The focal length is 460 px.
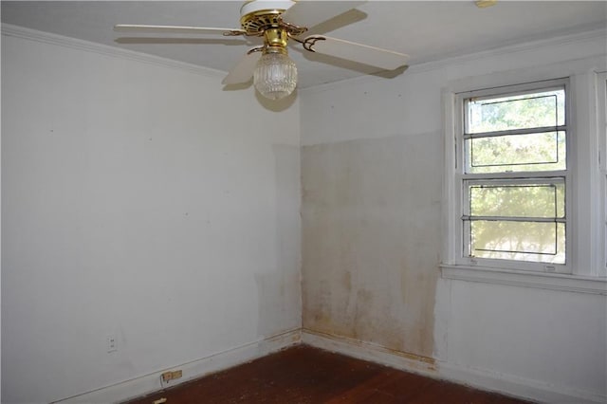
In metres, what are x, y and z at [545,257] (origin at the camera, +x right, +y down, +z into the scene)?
(1.68, 0.38, 3.21)

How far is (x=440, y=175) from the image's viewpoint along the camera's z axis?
3.64m

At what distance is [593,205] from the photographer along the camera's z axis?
9.77 feet

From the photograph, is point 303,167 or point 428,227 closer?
point 428,227

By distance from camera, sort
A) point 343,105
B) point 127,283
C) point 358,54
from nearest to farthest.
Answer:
point 358,54 → point 127,283 → point 343,105

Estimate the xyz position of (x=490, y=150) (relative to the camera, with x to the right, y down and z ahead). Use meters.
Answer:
(1.40, -0.39, 3.46)

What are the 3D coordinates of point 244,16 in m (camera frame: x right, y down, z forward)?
(-0.22, -0.70, 1.75)

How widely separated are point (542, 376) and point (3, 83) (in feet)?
13.0

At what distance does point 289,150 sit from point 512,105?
2037 millimetres

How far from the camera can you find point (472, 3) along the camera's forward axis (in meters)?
2.53

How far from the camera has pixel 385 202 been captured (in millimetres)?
3979

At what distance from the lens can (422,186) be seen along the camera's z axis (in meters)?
3.75

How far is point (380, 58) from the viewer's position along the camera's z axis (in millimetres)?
2180

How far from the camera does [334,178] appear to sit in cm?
435

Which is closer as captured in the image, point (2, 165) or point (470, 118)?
point (2, 165)

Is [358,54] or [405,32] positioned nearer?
[358,54]

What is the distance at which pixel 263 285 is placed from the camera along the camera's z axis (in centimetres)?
426

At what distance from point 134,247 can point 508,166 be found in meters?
2.79

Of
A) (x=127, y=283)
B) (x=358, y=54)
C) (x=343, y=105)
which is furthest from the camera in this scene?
(x=343, y=105)

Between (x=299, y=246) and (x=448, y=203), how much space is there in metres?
1.61

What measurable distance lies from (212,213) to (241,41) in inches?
56.9

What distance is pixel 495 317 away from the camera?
339 centimetres

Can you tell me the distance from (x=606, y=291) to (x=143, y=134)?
331cm
